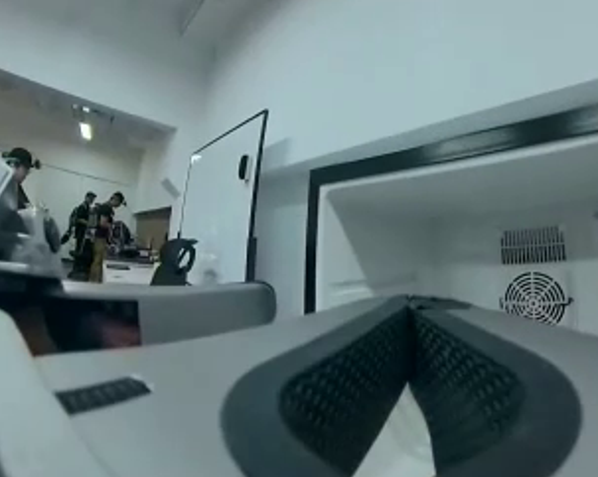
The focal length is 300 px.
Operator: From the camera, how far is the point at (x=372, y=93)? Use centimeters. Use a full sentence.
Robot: The point at (x=372, y=93) appears at a camera distance of 99 centimeters.
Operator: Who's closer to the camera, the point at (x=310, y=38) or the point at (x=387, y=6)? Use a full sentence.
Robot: Out of the point at (x=310, y=38) and the point at (x=387, y=6), closest to the camera is the point at (x=387, y=6).
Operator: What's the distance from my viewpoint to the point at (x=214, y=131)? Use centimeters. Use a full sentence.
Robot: The image puts the point at (x=214, y=131) at a depth of 249 centimeters.
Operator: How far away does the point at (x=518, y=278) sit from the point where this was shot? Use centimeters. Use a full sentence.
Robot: Looking through the camera, the point at (x=518, y=278) is about 34 centimeters away.
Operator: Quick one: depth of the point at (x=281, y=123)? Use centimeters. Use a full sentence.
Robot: The depth at the point at (x=281, y=123) is 153 centimeters.
